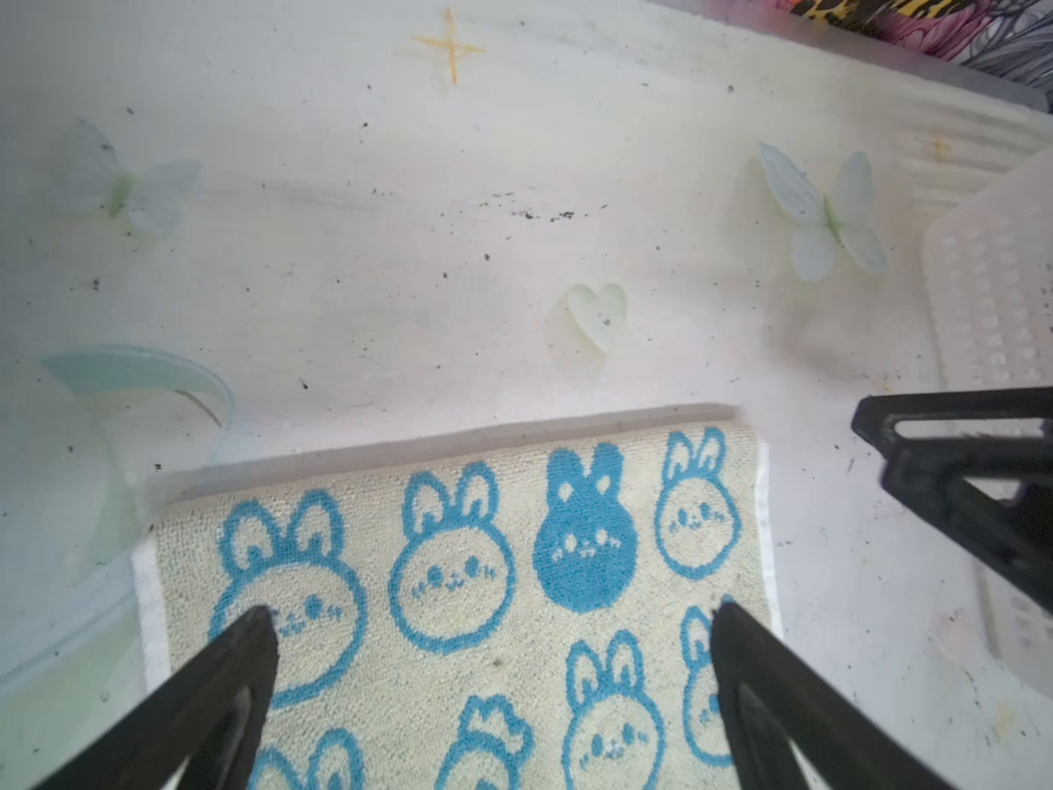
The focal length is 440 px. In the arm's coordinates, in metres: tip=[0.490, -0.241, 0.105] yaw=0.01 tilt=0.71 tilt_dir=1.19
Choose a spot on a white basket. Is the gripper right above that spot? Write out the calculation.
White basket: at (992, 275)
Spot straight below the gripper: (422, 559)
Error right in the image ≈ 0.328 m
Error up in the image ≈ 0.137 m
Image right, in the arm's axes = (cos(yaw), sin(yaw)) = (cos(0.01), sin(0.01)) = (1.000, 0.010)
Image up, in the arm's axes = (-sin(yaw), cos(yaw)) = (-0.010, 1.000)
Move = error right × image right + error up × image up = 0.328 × (1.000, 0.010) + 0.137 × (-0.010, 1.000) = (0.327, 0.140) m
Goal = tip + move = (0.490, -0.241) + (0.327, 0.140) = (0.817, -0.101) m
Distance to move = √(0.327² + 0.140²) = 0.356 m
Lined up (within 0.02 m)? 0.356 ≥ 0.02, so no
